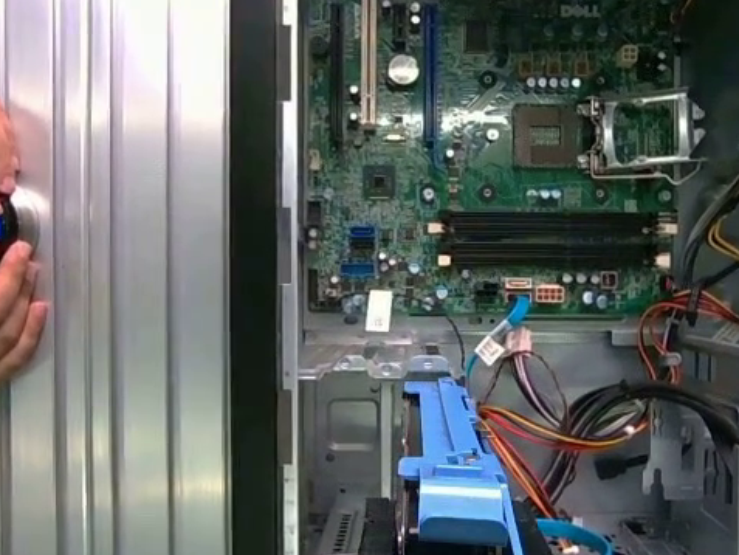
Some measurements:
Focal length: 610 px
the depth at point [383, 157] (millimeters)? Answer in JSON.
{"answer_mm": 407}
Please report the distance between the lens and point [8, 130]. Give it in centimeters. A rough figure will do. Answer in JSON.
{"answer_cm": 43}
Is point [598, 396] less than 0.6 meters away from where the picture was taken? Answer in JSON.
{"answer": true}
